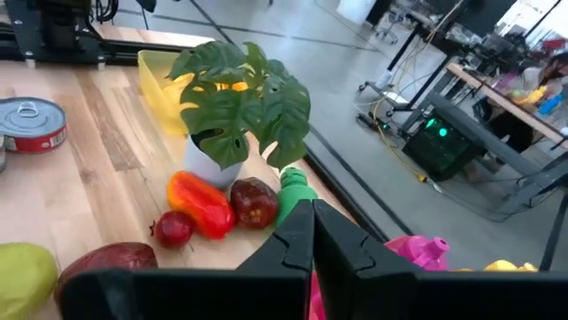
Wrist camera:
After a 180-degree roll of the camera about its lens axis, is the pink bottle at (422, 250) pictured to the right or left of the waxy red-orange pepper at (196, 199)?
[1] left [2] right
-> [1]
To get the waxy red-orange pepper at (196, 199) sliding away from the pink bottle at (422, 250), which side of it do I hit, right or left, camera view?
[1] left [2] right
-> [2]
After a quarter turn clockwise of the image, which of the pink bottle at (422, 250) or the waxy red-orange pepper at (196, 199) lies closer to the right edge?
[1] the waxy red-orange pepper [2] the pink bottle
-> [1]
